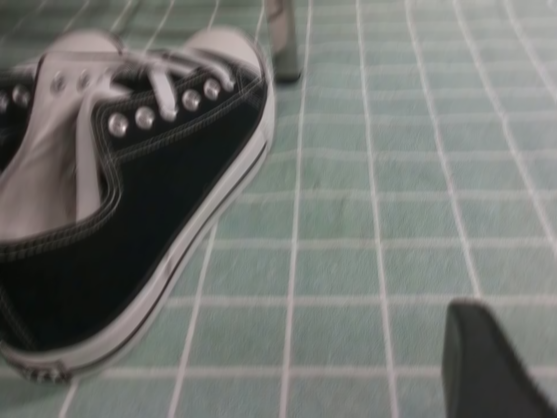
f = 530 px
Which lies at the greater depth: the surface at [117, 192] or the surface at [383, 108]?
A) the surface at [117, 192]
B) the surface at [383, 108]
B)

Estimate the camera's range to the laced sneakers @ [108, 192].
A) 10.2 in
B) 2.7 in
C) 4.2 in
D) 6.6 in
A)

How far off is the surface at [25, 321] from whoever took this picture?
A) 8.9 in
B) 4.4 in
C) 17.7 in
A)

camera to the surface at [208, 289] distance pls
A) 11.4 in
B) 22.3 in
A)

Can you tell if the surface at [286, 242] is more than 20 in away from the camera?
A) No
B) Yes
A)

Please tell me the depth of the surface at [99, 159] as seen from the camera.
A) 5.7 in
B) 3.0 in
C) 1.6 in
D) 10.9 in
D)

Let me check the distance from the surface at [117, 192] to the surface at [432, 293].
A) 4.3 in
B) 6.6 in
B)

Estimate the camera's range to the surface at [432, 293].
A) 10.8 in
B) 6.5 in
A)

